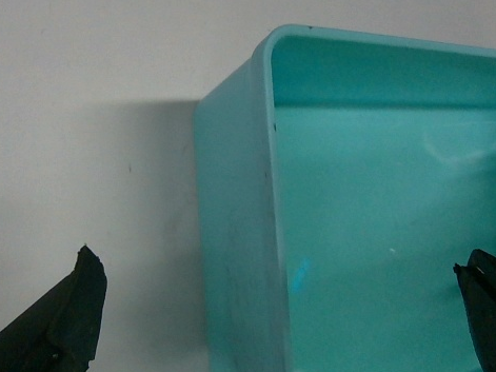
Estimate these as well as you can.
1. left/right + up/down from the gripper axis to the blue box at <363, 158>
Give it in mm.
The in-plane displacement from the gripper axis to the blue box at <363, 158> amounts to 71 mm to the right and 69 mm down.
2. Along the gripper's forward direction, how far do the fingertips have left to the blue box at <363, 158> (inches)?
7.2 in ahead.
